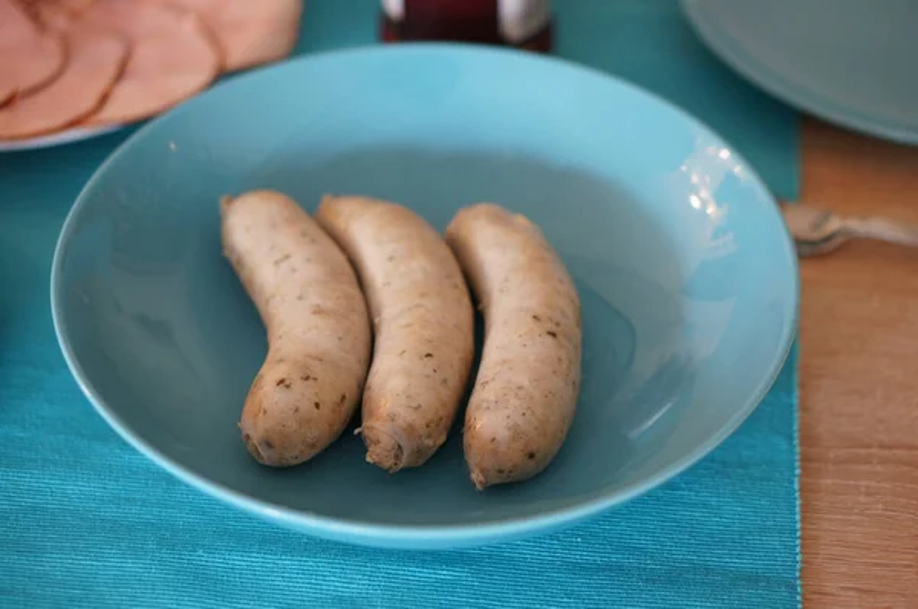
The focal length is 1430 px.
<question>Compute the depth of the bowl rim at column 424, row 533 in camera coordinates.
Options: 21 centimetres | 38 centimetres | 67 centimetres | 12 centimetres</question>
<answer>38 centimetres</answer>
<question>What's the real length of the bowl rim at column 424, row 533, longest dimension?
Options: 41 centimetres | 19 centimetres</question>
<answer>19 centimetres</answer>
